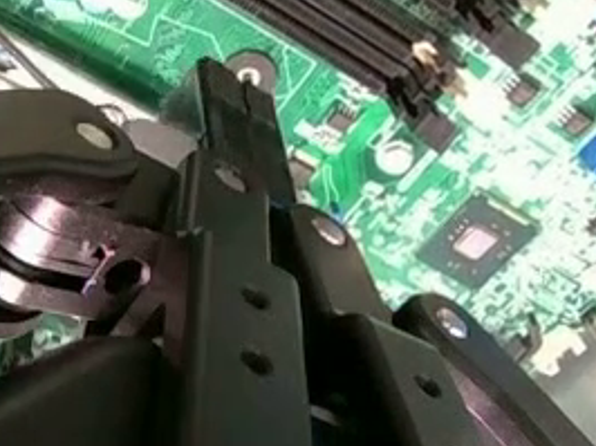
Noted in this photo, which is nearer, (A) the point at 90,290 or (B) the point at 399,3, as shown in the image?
(A) the point at 90,290

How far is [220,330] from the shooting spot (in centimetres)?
9.3

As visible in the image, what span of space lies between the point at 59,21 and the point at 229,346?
108mm

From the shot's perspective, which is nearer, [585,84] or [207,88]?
[207,88]

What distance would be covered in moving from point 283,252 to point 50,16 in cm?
7.9

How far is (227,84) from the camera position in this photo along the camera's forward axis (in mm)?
161

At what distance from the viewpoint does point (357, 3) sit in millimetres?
179

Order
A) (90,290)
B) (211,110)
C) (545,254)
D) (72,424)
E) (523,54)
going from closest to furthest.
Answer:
(72,424)
(90,290)
(211,110)
(523,54)
(545,254)

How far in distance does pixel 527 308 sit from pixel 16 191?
0.165m

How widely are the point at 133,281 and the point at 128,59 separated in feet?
0.236

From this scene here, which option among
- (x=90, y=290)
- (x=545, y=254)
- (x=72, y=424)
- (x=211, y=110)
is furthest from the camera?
(x=545, y=254)

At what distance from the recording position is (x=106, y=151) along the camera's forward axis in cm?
12.0

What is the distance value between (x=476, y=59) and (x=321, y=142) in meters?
0.036

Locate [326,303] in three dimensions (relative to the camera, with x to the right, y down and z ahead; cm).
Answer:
(0.3, 1.1, 12.0)

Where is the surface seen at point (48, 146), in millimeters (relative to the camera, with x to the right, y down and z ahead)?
(-32, -10, 111)

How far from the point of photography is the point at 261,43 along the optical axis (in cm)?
18.7

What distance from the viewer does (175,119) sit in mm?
160

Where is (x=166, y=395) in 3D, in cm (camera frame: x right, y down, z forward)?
(-1.3, 1.7, 8.4)

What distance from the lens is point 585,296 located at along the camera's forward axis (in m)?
0.241

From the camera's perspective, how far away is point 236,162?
13.7 cm

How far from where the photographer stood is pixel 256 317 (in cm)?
9.9

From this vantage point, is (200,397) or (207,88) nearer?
(200,397)
